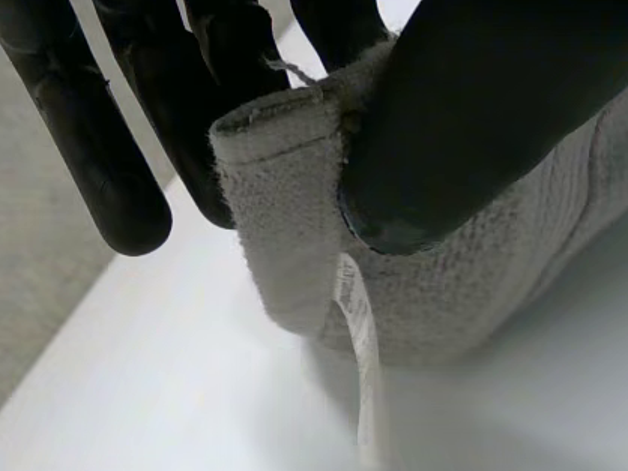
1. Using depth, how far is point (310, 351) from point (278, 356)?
2.9 centimeters
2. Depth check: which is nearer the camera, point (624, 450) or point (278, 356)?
Point (624, 450)
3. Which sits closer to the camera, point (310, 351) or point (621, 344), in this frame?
Point (621, 344)
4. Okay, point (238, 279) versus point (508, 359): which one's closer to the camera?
Point (508, 359)
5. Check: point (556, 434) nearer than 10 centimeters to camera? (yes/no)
No
